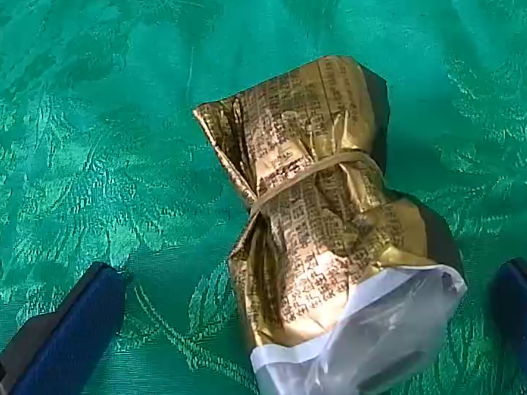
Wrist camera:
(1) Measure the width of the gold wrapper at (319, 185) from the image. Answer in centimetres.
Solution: ~4 centimetres
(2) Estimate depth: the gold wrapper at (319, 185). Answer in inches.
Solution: ~4 inches
